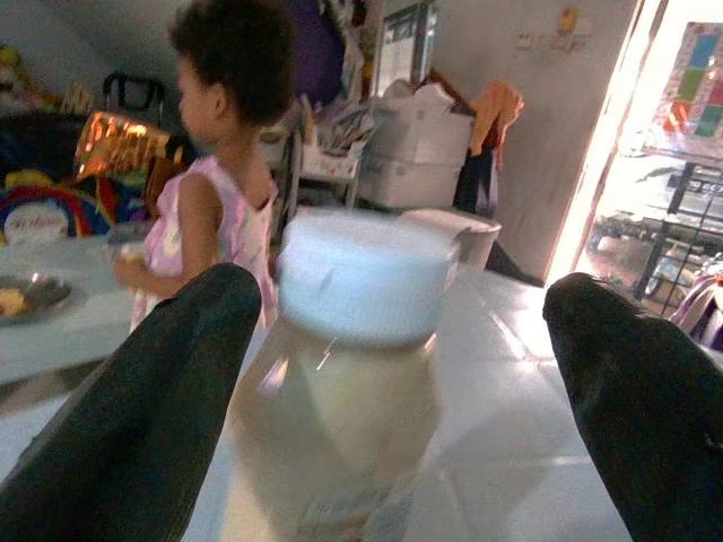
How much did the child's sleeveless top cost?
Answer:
I can't tell its price from a photo.
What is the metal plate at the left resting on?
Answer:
A light-coloured tabletop.
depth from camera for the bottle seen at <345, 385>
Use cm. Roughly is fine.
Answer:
9
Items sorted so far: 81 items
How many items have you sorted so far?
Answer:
I have sorted 81 items so far.
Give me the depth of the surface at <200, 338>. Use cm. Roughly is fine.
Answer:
7
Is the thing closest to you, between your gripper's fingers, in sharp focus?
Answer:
No, it looks blurry.
